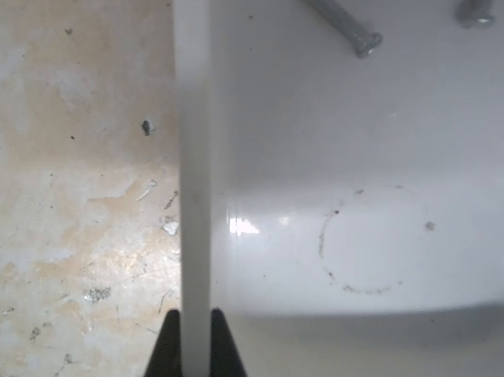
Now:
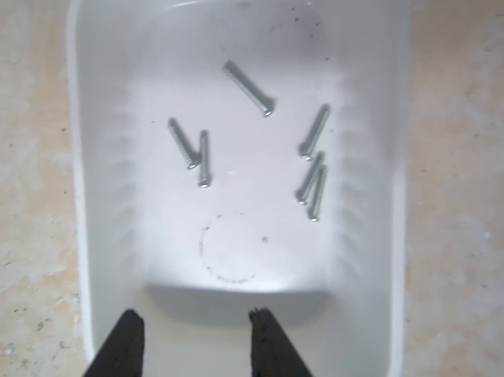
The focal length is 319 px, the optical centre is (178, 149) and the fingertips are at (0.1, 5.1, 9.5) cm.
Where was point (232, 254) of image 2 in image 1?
[371, 252]
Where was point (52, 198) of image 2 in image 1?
[51, 145]
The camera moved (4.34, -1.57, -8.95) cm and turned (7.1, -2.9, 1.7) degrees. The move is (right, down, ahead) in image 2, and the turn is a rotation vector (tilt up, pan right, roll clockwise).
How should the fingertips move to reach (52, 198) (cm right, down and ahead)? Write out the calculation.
Same point in image 1: (51, 145)
Lens distortion: small
Without the rotation = (51, 145) rotated by (-7.1, 2.9, -1.7) degrees = (69, 188)
Parallax in x = 69 - 52 = 17 px
Pixels from centre = 69 - 178 = -109 px
Depth = (focal length * move right - pixels from centre * move ahead) / parallax = (319 * 4.34 - (-109) * (-8.95)) / 17 = (1384.46 - 975.55) / 17 = 408.91 / 17 = 24.1 cm
Right of the camera ~ -9.5 cm
Down from the camera ~ 3.4 cm
Offset = (right, down, depth) - fingertips = (-9.5, 3.4, 24.1) - (0.1, 5.1, 9.5) = (-9.6, -1.7, 14.6) cm
Is that point where the fingertips would close? no
